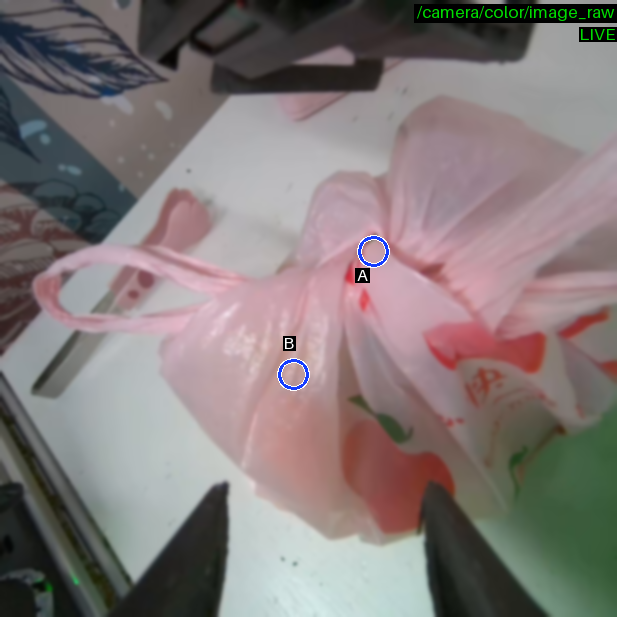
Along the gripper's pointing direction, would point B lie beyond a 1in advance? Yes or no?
Yes.
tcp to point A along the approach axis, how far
2.5in.
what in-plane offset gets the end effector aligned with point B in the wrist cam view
Left by 0.5in / up by 0.0in.
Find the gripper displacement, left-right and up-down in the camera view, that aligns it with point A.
Right by 0.8in / up by 1.8in.
